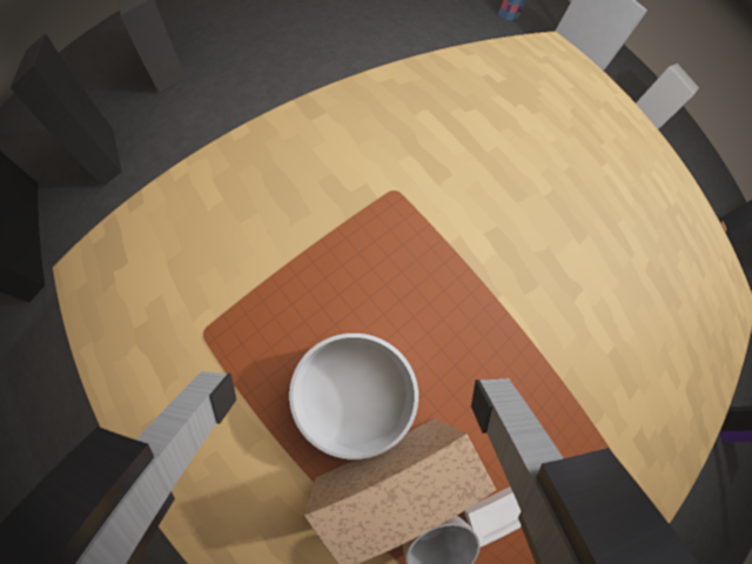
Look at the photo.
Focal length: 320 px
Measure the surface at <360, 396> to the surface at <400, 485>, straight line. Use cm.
about 11.1 centimeters

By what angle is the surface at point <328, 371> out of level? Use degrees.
about 0°

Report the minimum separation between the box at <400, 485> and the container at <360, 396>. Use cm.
about 0.6 centimeters

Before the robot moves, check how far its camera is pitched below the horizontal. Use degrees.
about 73°

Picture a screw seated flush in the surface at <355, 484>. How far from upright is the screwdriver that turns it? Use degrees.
about 90°

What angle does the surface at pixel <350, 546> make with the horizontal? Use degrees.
about 0°

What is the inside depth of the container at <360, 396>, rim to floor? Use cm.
about 4.1 centimeters

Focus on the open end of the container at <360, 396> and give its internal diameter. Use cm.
about 10.4 centimeters

